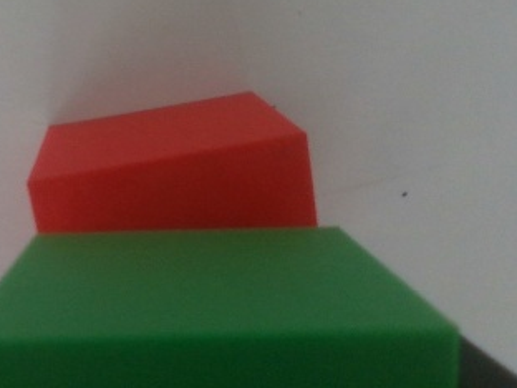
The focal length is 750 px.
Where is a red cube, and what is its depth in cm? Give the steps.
Location: (198, 164)
Edges: (35, 165), (308, 159)
Apparent span = sqrt((308 - 35)^2 + (165 - 159)^2) = 273 px
Physical span: about 4.9 cm
Distance = focal length * physical span / apparent span = 750 * 4.9 / 273 = 13.5 cm
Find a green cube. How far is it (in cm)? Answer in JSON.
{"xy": [227, 340], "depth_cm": 7.9}
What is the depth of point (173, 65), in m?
0.167
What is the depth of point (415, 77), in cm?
17.3
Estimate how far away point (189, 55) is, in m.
0.167
